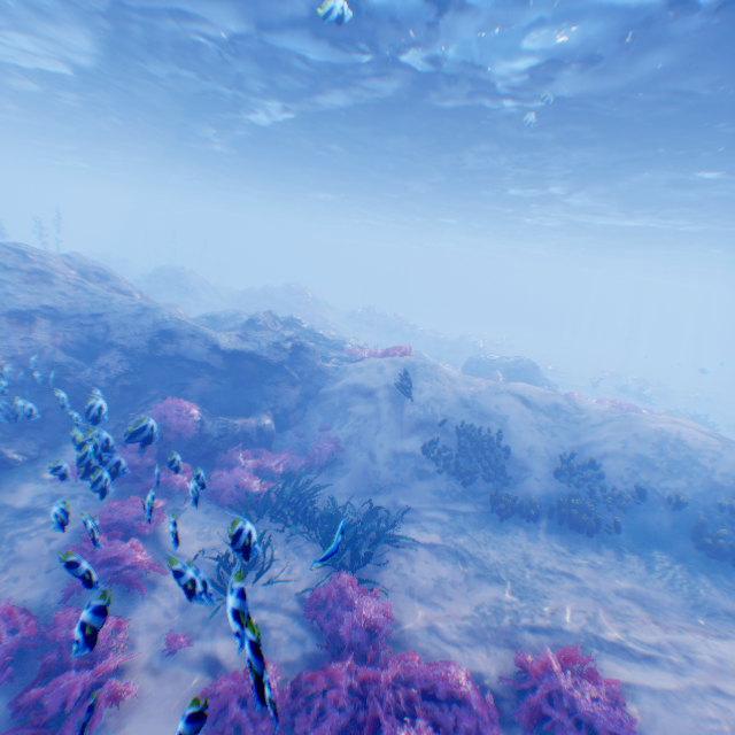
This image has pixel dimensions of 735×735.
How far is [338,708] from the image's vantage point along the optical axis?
210 inches

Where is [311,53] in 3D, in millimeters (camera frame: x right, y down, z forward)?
(-1756, -9902, 11586)

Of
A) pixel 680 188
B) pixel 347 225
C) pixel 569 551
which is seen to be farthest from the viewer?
pixel 347 225

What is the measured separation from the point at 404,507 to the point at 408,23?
42.8ft

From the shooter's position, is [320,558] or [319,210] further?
[319,210]

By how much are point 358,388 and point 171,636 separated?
8.98 m

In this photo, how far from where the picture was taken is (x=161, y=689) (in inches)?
215

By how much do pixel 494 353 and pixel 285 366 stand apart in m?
27.4

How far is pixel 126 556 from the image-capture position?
684cm

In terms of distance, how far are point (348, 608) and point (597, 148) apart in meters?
18.9

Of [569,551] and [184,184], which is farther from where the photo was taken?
[184,184]

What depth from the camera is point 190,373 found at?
12.0 metres

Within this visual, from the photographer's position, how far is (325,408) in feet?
44.7

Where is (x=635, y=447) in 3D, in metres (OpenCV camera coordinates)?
(7.99, 2.38, 10.95)

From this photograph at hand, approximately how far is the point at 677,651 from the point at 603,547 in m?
3.05

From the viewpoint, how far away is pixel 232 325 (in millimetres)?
17562

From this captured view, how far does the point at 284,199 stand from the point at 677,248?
3888 cm

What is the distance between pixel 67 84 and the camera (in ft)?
56.0

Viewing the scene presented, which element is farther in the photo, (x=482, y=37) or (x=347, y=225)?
(x=347, y=225)

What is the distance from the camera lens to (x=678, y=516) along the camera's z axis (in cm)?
943

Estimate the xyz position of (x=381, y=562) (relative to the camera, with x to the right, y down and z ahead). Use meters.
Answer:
(0.32, 4.31, 8.13)

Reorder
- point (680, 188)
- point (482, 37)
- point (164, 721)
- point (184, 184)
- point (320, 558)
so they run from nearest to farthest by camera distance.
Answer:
point (320, 558) < point (164, 721) < point (482, 37) < point (680, 188) < point (184, 184)

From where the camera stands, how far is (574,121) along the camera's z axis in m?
13.3
